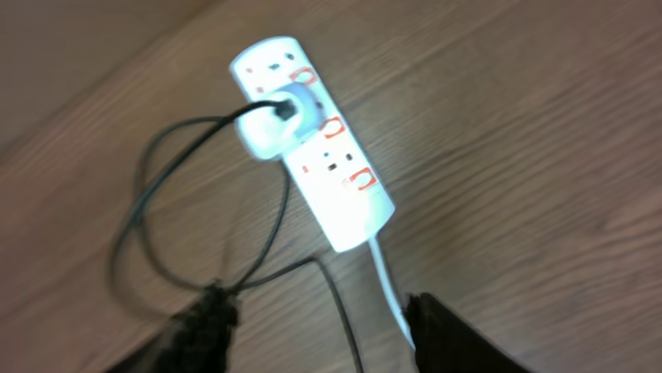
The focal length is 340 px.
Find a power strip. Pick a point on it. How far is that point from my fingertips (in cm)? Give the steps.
Where the fingertips would meet: at (327, 308), depth ≈ 9.5 cm
Power strip: at (327, 164), depth ≈ 30.4 cm
Forward = object depth - fingertip depth = 30.4 - 9.5 = 20.9 cm
Right of the fingertips ≈ 0.0 cm
Down from the fingertips ≈ -5.3 cm
Straight-line distance = sqrt(forward^2 + right^2 + down^2) = sqrt(20.9^2 + 0.0^2 + (-5.3)^2) = 21.6 cm
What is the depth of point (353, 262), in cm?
32.5
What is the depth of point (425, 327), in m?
0.083
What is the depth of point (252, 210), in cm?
34.2
